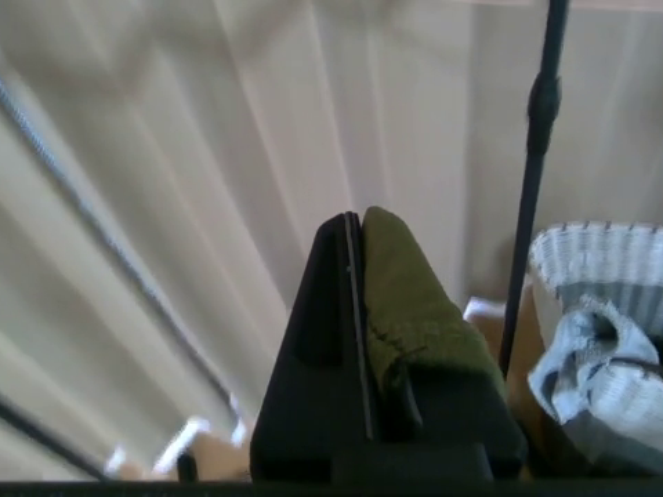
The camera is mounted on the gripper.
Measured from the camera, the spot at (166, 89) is 56.7 centimeters away.
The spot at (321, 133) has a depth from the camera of 68.3 centimeters.
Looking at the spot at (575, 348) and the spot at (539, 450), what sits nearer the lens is the spot at (575, 348).
